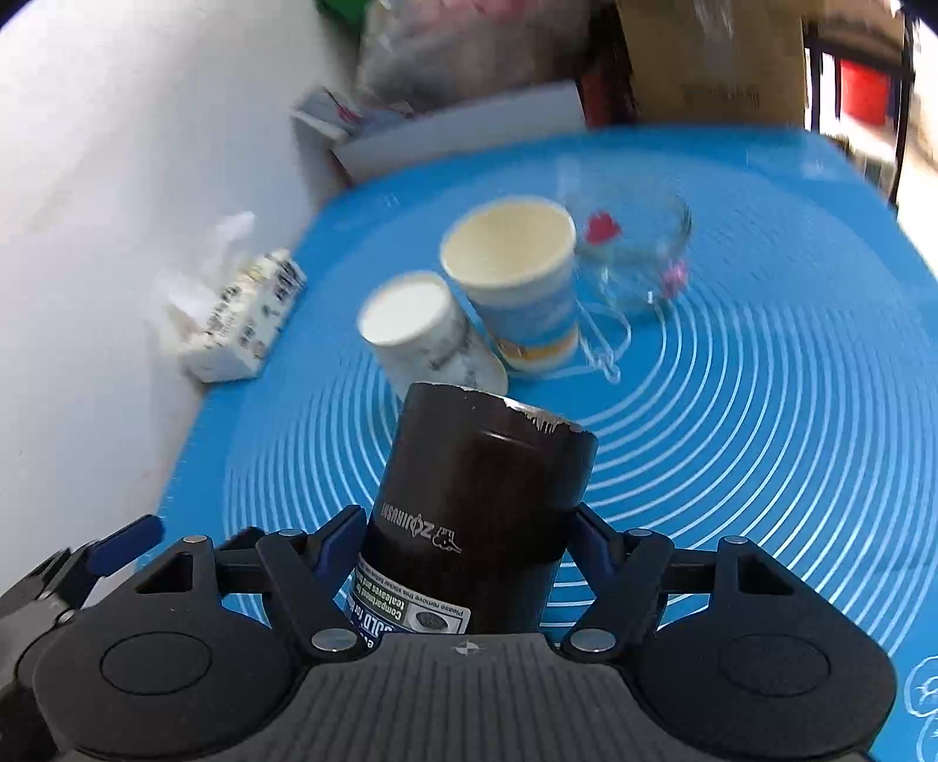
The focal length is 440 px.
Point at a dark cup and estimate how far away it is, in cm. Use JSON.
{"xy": [478, 504], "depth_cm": 10.0}
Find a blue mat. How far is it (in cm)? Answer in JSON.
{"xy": [763, 411], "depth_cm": 19.9}
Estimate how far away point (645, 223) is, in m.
0.24
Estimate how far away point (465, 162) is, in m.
0.49
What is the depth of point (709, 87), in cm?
37.8
